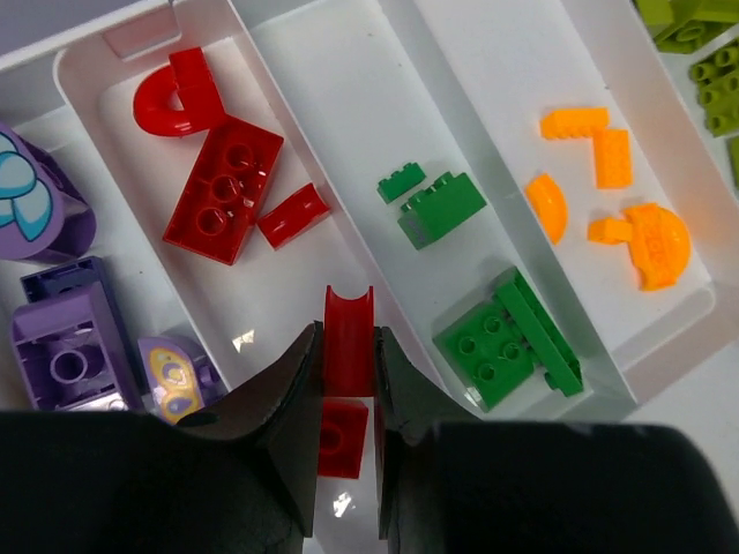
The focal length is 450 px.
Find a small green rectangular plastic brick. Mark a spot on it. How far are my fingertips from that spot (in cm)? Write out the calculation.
Where the fingertips would meet: pixel (350, 333), depth ≈ 14.9 cm
Small green rectangular plastic brick: pixel (480, 345), depth ≈ 21.9 cm
Forward = object depth - fingertip depth = 21.9 - 14.9 = 7.0 cm
Right of the fingertips ≈ 6.1 cm
Down from the fingertips ≈ 1.4 cm
Total distance = √(forward² + right² + down²) = √(7.0² + 6.1² + 1.4²) = 9.4 cm
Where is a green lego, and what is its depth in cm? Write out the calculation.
Pixel: (442, 207)
Edge pixels: (404, 232), (472, 184)
Size in the image = √((472 - 404)² + (232 - 184)²) = 83 px
Real size ≈ 4.1 cm
Depth = focal length × real size / size in the image = 450 × 4.1 / 83 = 22.2 cm
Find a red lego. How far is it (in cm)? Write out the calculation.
Pixel: (224, 193)
Edge pixels: (199, 253), (253, 125)
Size in the image = √((253 - 199)² + (253 - 125)²) = 139 px
Real size ≈ 6.4 cm
Depth = focal length × real size / size in the image = 450 × 6.4 / 139 = 20.7 cm
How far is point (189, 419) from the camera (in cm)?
7.4
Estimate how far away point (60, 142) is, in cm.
21.4
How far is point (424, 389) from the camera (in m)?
0.091
